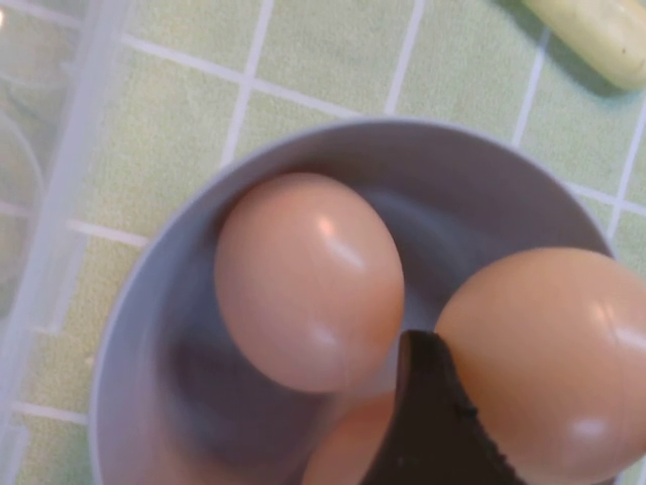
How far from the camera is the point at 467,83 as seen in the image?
7.00 inches

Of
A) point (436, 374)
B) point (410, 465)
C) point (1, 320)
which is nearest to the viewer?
point (410, 465)

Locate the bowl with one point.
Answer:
(151, 304)

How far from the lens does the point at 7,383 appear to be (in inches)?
6.13

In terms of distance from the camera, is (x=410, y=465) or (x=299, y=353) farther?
(x=299, y=353)

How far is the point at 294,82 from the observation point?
0.543 feet

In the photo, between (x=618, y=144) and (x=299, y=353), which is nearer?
(x=299, y=353)

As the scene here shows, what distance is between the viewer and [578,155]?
0.19 meters

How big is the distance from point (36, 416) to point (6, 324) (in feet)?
0.08

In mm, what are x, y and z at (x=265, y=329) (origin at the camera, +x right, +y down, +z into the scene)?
(-13, 18, 134)

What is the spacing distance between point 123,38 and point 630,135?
5.95 inches

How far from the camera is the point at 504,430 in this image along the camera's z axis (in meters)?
0.11

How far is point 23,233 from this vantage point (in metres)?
0.15

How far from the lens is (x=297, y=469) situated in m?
0.17

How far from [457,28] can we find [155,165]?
9.2 centimetres

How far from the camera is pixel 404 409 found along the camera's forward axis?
84 millimetres

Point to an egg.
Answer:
(545, 354)

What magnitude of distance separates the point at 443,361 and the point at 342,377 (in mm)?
40

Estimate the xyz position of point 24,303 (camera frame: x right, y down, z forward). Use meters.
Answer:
(-0.075, 0.014, 0.155)
